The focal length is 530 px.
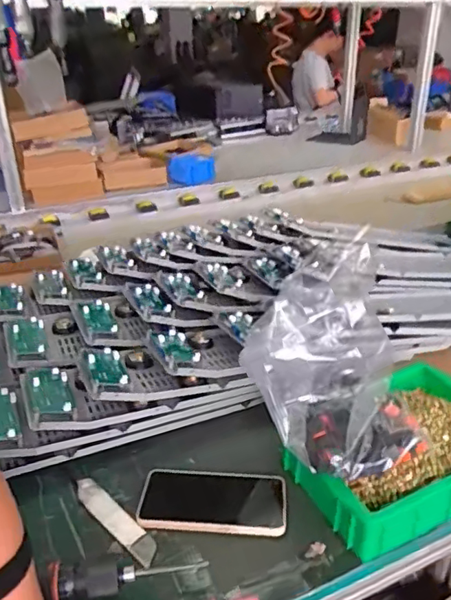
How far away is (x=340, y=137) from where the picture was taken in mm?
2299

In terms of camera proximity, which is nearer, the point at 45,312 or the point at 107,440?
the point at 107,440

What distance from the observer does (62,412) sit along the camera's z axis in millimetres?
623

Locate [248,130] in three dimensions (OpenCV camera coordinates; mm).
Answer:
(99, -732, 2292)

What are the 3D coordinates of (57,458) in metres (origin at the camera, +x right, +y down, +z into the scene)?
(-0.195, 0.184, 0.625)

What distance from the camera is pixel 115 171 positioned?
1.591m

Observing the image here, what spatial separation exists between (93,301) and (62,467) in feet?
0.953

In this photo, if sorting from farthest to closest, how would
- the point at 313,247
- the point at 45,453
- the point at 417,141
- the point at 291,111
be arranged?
1. the point at 291,111
2. the point at 417,141
3. the point at 313,247
4. the point at 45,453

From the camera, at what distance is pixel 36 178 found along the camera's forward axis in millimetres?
1407

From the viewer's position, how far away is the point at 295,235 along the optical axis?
3.473 ft

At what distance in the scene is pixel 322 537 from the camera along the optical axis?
553mm

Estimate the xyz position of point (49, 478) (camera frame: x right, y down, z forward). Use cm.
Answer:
(-20.3, 20.6, 62.3)

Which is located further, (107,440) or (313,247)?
(313,247)

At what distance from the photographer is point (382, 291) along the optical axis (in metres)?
0.955

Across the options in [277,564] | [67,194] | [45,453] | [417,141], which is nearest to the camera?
[277,564]

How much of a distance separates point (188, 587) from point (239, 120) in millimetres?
2007

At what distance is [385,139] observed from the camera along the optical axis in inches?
86.77

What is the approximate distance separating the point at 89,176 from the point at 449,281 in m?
0.955

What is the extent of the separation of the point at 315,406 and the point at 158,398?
8.00 inches

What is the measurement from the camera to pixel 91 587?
485mm

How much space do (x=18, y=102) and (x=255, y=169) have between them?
727 mm

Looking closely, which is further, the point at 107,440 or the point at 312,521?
the point at 107,440

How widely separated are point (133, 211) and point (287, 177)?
0.543 meters
